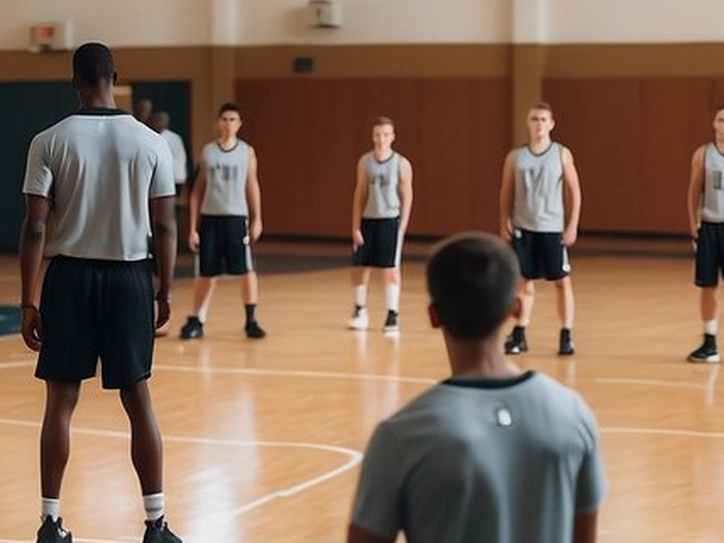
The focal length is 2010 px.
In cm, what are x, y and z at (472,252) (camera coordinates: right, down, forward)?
(18, -3, 323)

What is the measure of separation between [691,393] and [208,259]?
4876 mm

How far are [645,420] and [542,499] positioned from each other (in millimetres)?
8449

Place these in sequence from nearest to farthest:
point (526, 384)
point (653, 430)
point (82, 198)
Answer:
point (526, 384), point (82, 198), point (653, 430)

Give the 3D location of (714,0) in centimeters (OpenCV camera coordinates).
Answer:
(434, -333, 2469)

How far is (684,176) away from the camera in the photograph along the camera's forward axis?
25.1m

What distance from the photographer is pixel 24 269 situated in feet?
24.4

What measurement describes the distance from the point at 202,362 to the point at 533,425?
36.8 ft

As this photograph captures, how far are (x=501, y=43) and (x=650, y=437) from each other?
15270 mm

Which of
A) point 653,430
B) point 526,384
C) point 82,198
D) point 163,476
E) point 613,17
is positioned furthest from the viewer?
point 613,17

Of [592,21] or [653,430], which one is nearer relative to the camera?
[653,430]

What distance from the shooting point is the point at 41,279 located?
7.85 meters

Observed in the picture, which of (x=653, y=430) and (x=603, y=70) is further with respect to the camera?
(x=603, y=70)

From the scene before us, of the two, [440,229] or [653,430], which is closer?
[653,430]

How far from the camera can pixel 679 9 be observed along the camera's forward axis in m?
24.8

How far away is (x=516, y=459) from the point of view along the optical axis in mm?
3170

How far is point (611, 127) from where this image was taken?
83.3 ft

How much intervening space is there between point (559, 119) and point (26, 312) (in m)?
18.4

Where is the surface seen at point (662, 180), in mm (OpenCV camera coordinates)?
(3791, -1152, 25269)

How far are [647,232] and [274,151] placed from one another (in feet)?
16.9

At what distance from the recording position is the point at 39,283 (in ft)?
26.0

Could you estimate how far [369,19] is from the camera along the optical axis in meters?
26.2

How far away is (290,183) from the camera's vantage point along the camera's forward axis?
27.1 meters
